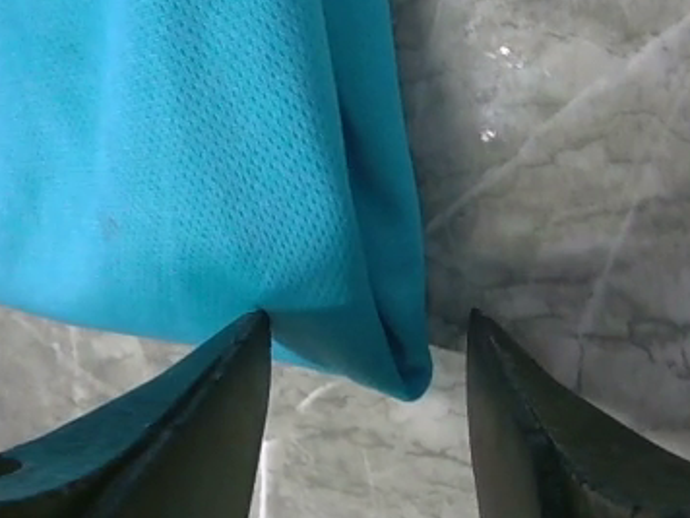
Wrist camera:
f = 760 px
### What's the distance from my viewpoint to point x=580, y=206?
a. 4.9 in
b. 8.9 in
a

### I want to know how far point x=681, y=315 is from the camera.
a. 7.4 in
b. 4.8 in
b

### How far into the scene is point x=229, y=255, counting from the camera?
a. 8.6 in
b. 5.4 in
b

